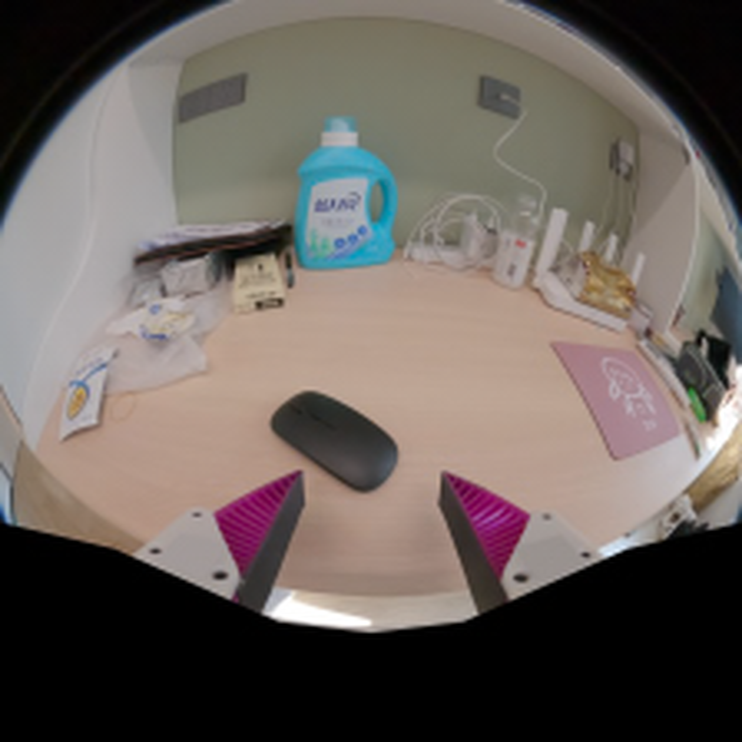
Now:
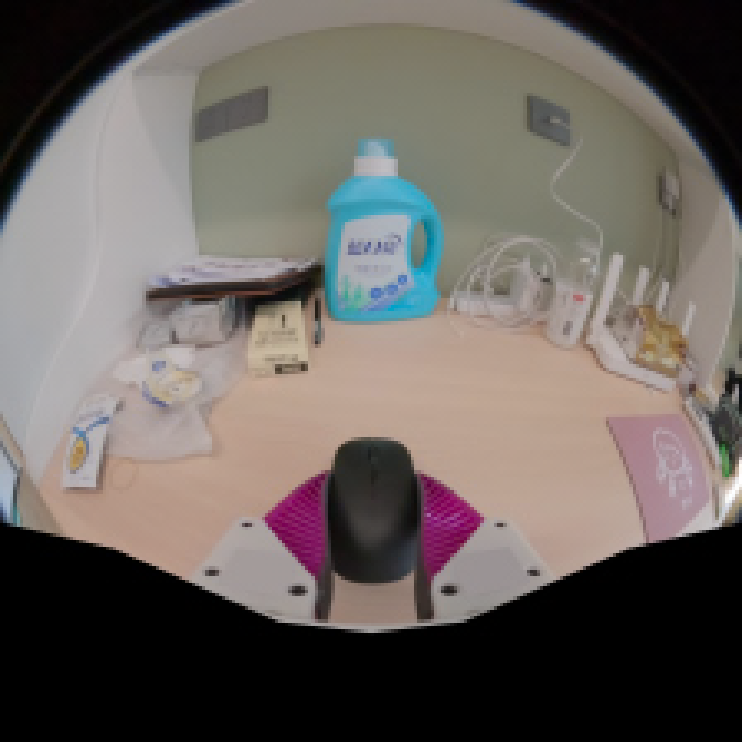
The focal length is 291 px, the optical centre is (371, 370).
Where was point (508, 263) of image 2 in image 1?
[455, 216]
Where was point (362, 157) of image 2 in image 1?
[328, 132]
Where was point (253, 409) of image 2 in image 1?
[239, 336]
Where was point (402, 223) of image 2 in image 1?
[362, 184]
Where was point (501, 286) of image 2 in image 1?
[452, 237]
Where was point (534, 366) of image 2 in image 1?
[480, 299]
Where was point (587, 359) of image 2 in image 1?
[534, 299]
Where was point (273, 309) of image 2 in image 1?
[250, 261]
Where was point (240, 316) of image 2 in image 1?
[221, 270]
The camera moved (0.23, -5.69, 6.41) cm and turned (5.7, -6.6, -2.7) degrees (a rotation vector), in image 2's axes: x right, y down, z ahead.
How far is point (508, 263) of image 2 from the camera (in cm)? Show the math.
Same point in image 1: (455, 216)
Lens distortion: too large to triangulate
Depth by eye ≈ 46.4 cm
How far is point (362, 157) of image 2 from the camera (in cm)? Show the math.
Same point in image 1: (328, 132)
Lens distortion: too large to triangulate
Depth by eye ≈ 31.3 cm
